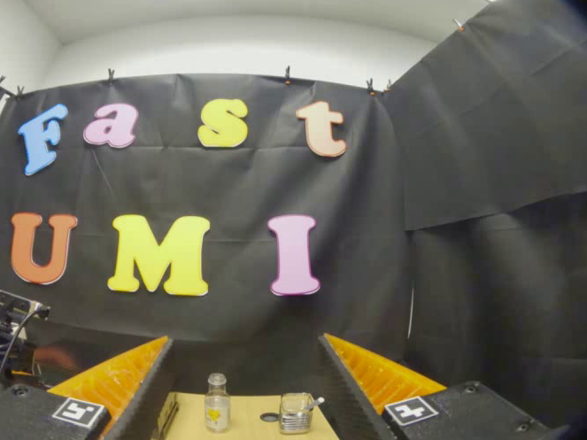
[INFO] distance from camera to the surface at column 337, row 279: 96 cm.
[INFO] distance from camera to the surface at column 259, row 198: 96 cm.
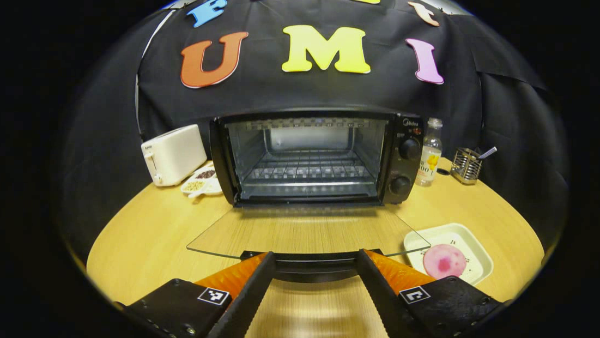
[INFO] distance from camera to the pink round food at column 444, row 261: 16 cm.
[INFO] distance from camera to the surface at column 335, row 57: 54 cm.
